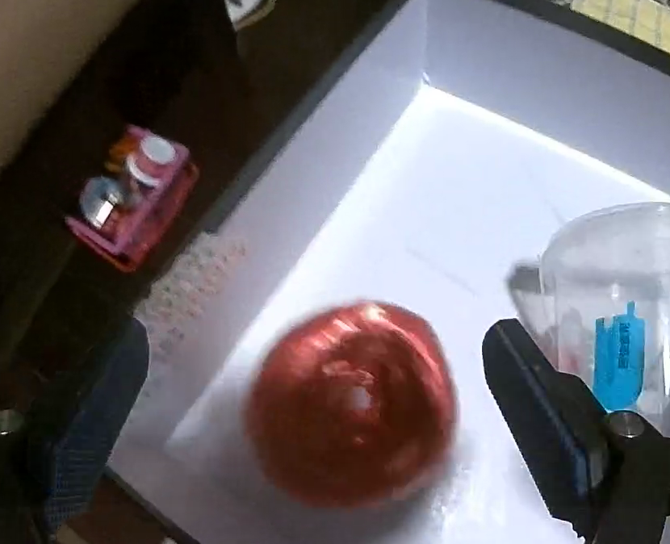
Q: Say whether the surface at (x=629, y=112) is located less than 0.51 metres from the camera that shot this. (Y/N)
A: Y
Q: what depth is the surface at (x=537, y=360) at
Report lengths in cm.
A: 9.3 centimetres
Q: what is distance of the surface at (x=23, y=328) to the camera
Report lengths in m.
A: 0.708 metres
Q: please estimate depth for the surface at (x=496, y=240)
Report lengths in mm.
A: 317 millimetres
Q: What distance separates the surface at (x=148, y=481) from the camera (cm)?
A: 19.8 centimetres
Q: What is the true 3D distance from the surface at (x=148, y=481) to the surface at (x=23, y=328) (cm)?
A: 66.8 centimetres
